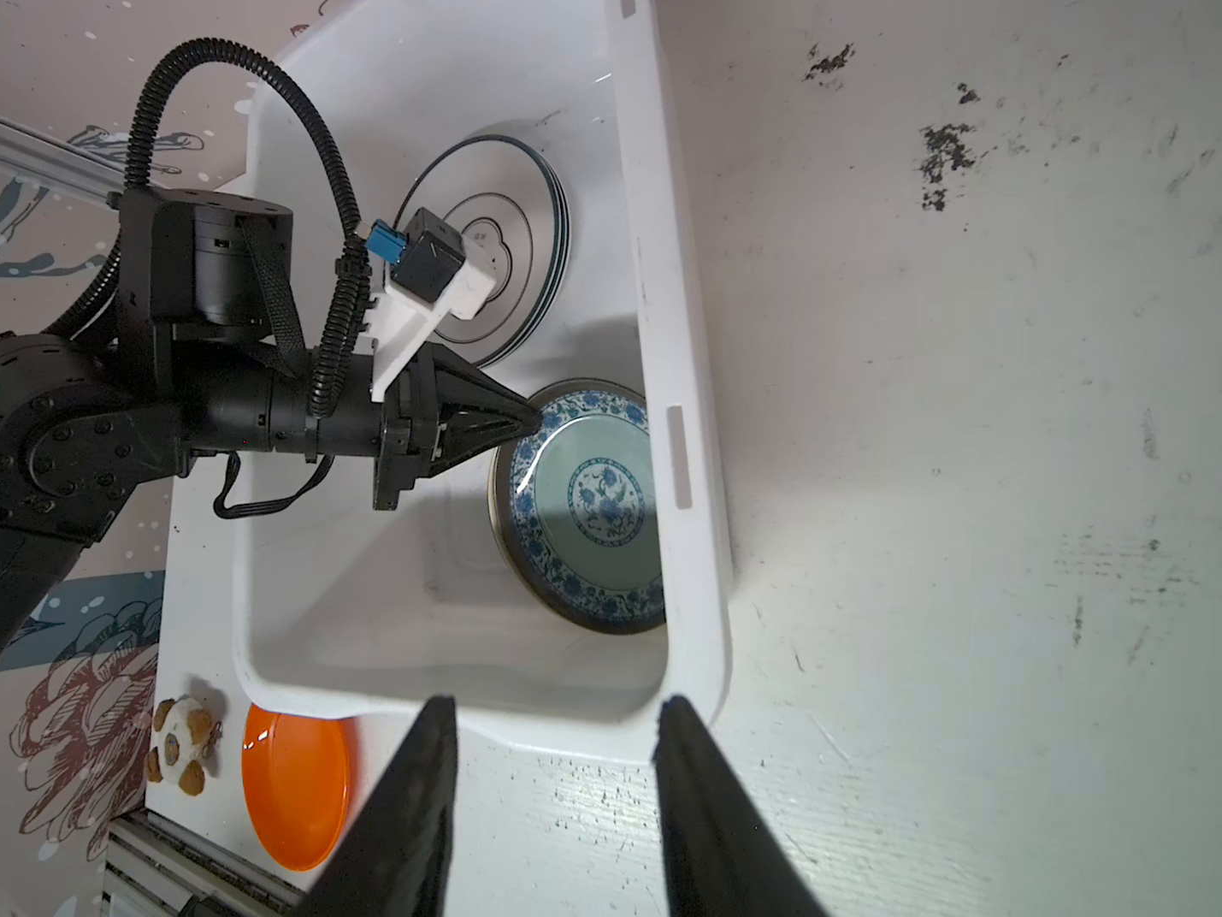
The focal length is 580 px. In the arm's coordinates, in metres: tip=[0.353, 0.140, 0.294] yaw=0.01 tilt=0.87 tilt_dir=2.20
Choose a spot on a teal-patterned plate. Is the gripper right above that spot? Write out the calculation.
Teal-patterned plate: pixel (572, 483)
Going straight down, the gripper lands at: (831, 583)
Gap right in the picture ≈ -0.153 m
Gap up in the picture ≈ 0.056 m
Picture right, in the arm's axes = (cos(yaw), sin(yaw)) = (cos(0.01), sin(0.01)) = (1.000, 0.010)
Picture up, in the arm's axes = (-sin(yaw), cos(yaw)) = (-0.010, 1.000)
Move = gap right * picture right + gap up * picture up = -0.153 * (1.000, 0.010) + 0.056 * (-0.010, 1.000) = (-0.154, 0.054) m
New position = tip + move = (0.353, 0.140) + (-0.154, 0.054) = (0.199, 0.194) m
Distance to move = sqrt((-0.154)^2 + 0.054^2) = 0.163 m
Lined up (within 0.02 m)? 0.163 >= 0.02, so no
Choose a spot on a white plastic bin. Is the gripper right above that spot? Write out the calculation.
White plastic bin: pixel (504, 38)
Going straight down, the gripper lands at: (831, 583)
Gap right in the picture ≈ -0.167 m
Gap up in the picture ≈ 0.345 m
Picture right, in the arm's axes = (cos(yaw), sin(yaw)) = (cos(0.01), sin(0.01)) = (1.000, 0.010)
Picture up, in the arm's axes = (-sin(yaw), cos(yaw)) = (-0.010, 1.000)
Move = gap right * picture right + gap up * picture up = -0.167 * (1.000, 0.010) + 0.345 * (-0.010, 1.000) = (-0.170, 0.343) m
New position = tip + move = (0.353, 0.140) + (-0.170, 0.343) = (0.183, 0.483) m
Distance to move = sqrt((-0.170)^2 + 0.343^2) = 0.383 m
Lined up (within 0.02 m)? 0.383 >= 0.02, so no
